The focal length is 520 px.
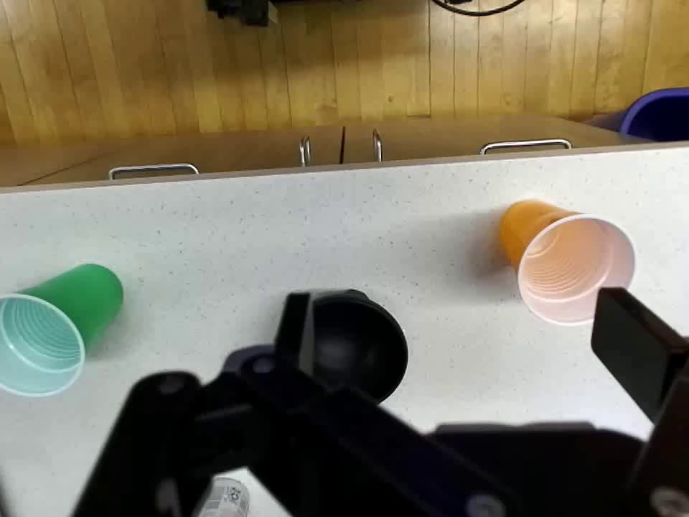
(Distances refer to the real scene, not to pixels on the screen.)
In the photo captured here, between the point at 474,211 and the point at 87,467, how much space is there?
1.700 ft

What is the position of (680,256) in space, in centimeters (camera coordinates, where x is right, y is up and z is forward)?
(33.6, 0.2, 51.7)

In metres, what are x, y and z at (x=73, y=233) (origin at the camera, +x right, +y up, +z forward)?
(-0.263, 0.024, 0.515)

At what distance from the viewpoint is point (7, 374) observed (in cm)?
44.5

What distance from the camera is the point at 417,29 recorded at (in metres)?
1.244

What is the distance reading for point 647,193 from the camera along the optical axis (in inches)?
19.52

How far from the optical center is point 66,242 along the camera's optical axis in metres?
0.518

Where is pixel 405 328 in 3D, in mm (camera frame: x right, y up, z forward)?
(64, -73, 546)

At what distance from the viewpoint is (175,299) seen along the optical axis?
1.764ft

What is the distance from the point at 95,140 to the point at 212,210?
3.295ft

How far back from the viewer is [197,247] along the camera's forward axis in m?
0.518

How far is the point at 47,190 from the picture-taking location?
504 millimetres

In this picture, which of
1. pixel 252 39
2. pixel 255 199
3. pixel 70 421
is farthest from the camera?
pixel 252 39

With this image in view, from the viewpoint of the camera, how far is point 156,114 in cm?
131.3

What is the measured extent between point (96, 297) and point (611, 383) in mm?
532

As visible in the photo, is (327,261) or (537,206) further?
(327,261)

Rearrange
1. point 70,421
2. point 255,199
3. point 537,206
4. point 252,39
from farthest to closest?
1. point 252,39
2. point 70,421
3. point 255,199
4. point 537,206

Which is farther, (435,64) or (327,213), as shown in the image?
(435,64)

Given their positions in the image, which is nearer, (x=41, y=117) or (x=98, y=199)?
(x=98, y=199)

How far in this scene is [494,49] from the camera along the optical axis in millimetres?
1258

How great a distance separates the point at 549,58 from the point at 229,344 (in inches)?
43.56

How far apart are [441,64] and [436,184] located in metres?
0.889

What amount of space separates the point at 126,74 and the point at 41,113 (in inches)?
9.59
